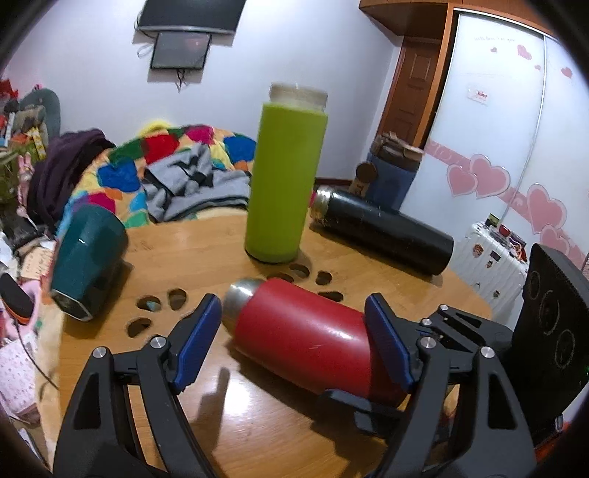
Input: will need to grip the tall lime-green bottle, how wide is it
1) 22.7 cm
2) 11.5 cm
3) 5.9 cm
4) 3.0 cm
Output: 3
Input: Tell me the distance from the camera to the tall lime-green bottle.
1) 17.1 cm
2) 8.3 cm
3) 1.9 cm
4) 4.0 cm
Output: 1
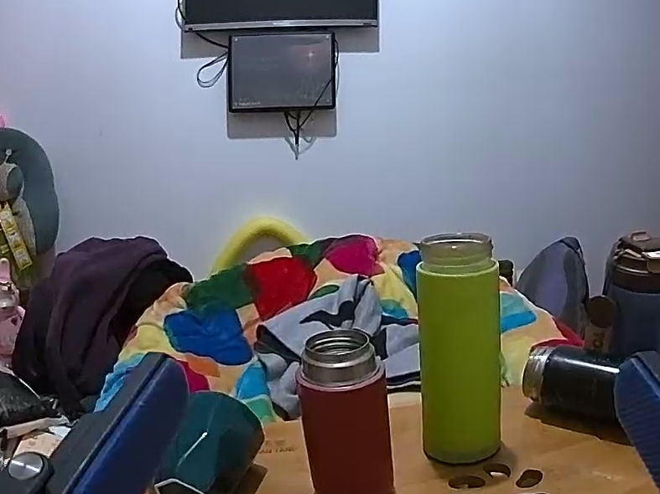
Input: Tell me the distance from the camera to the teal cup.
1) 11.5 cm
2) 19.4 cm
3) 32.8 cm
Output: 3
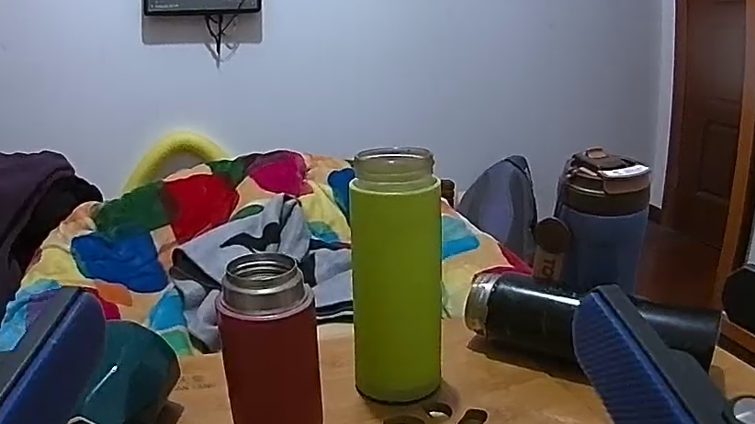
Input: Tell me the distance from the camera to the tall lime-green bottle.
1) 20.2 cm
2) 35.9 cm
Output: 2
